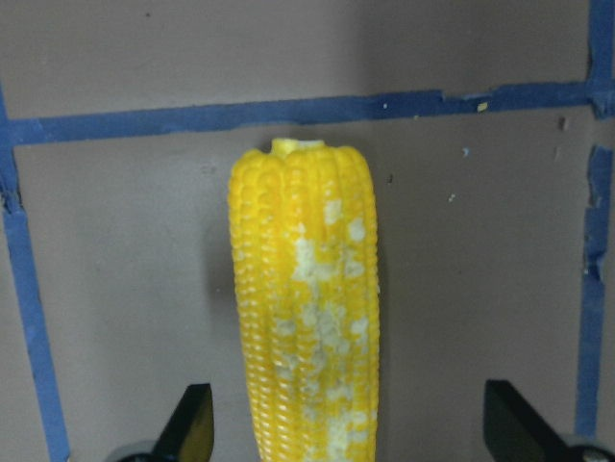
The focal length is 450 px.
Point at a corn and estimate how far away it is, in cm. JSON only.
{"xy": [302, 207], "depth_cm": 13.8}
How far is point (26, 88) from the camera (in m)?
0.172
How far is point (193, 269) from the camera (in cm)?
18.7
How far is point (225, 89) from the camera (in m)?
0.173
